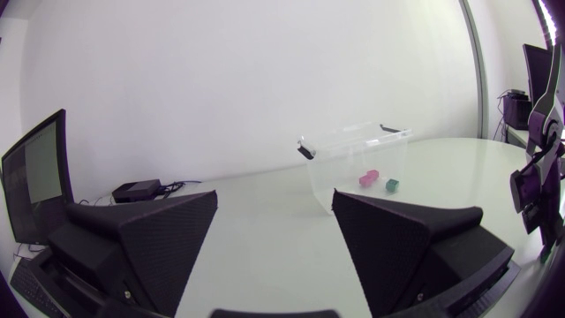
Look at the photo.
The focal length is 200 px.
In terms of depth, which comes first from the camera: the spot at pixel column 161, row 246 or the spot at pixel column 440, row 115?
The spot at pixel column 161, row 246.
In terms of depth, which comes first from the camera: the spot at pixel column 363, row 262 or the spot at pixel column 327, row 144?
The spot at pixel column 363, row 262.
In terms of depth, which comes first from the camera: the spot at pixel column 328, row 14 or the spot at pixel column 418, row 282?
The spot at pixel column 418, row 282.
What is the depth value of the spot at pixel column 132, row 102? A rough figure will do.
749 mm.
